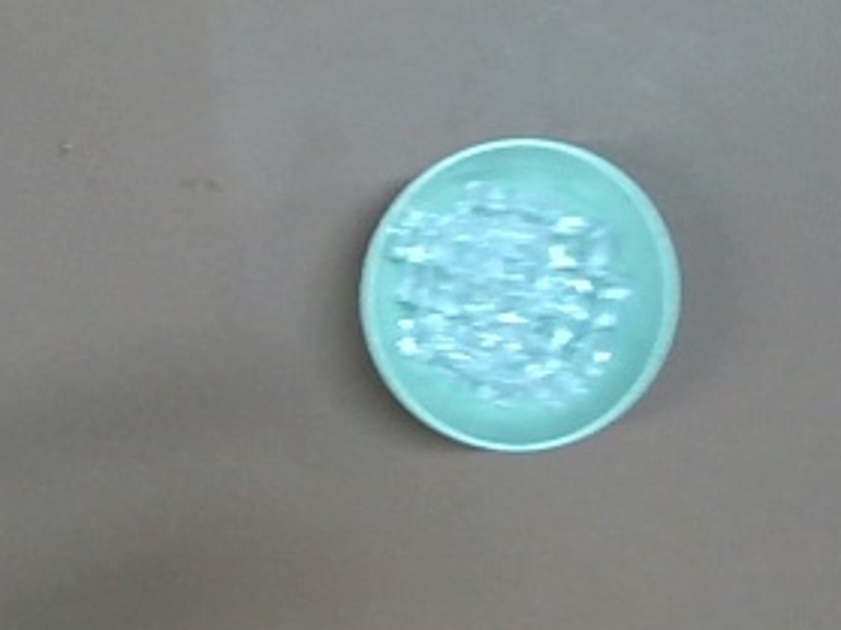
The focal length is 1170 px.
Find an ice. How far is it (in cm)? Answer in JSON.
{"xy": [513, 284], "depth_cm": 52.6}
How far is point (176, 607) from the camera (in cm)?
57.0
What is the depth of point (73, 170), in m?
0.539
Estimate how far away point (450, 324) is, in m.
0.526
